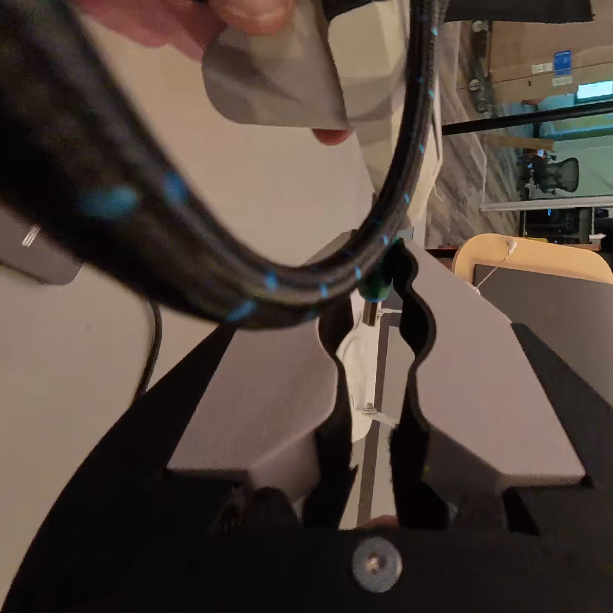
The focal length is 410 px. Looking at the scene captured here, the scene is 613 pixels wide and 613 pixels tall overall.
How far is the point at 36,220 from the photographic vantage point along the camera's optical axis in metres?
0.039

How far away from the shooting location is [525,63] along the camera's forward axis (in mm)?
3075

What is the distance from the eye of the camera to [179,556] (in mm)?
56

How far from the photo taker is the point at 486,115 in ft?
12.985

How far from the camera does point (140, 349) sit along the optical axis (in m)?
0.324

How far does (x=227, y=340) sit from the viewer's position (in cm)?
9.3

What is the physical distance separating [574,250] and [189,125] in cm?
45.4

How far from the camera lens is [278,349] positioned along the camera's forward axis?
8.9cm

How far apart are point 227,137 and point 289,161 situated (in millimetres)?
87

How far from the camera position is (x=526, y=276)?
45.0 centimetres

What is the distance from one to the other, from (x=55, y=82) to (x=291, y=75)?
8.1 cm

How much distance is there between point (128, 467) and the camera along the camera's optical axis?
0.071 m

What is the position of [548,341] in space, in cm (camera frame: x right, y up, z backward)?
(29.0, -3.9, -45.3)

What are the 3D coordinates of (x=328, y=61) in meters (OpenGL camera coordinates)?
(0.006, 0.060, -0.098)

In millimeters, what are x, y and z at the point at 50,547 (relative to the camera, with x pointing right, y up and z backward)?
(-32, -31, -63)
